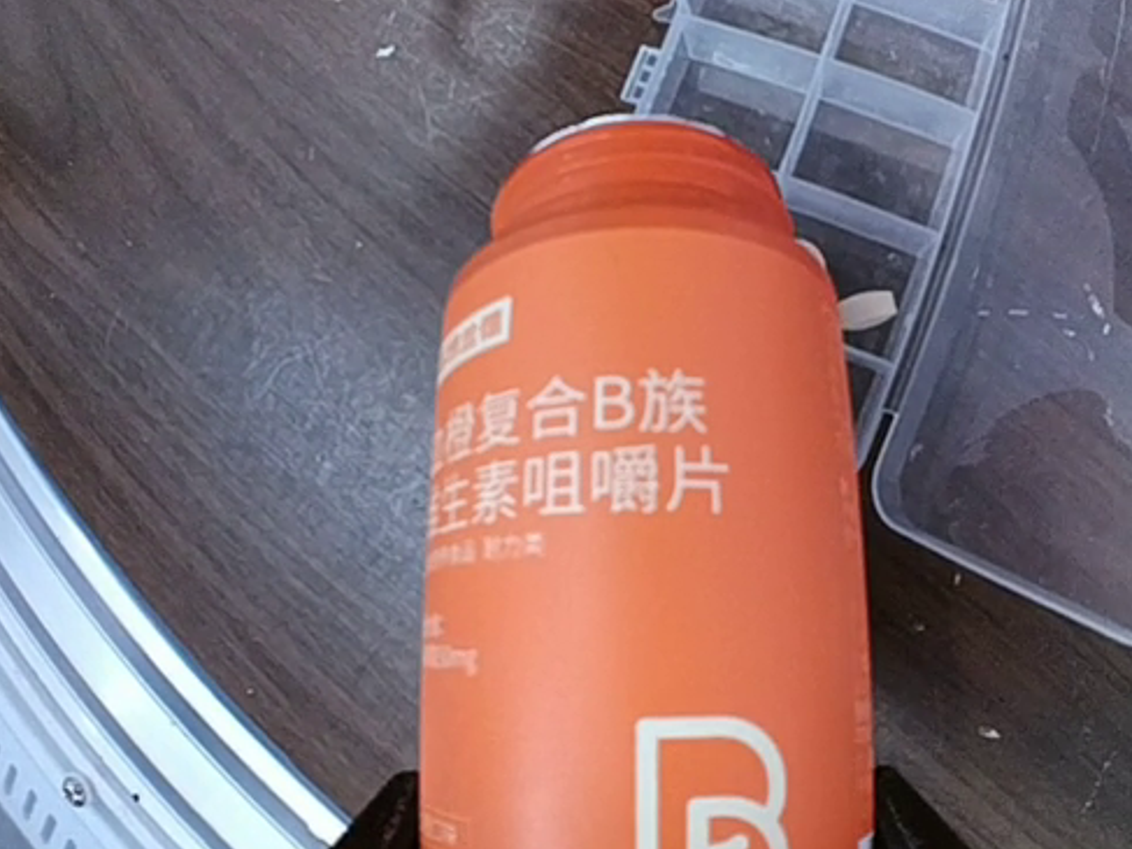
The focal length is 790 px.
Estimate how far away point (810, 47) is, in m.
0.149
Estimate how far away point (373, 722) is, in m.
0.169
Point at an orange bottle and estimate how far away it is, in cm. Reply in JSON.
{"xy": [649, 750], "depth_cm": 6.3}
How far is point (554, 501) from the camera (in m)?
0.072
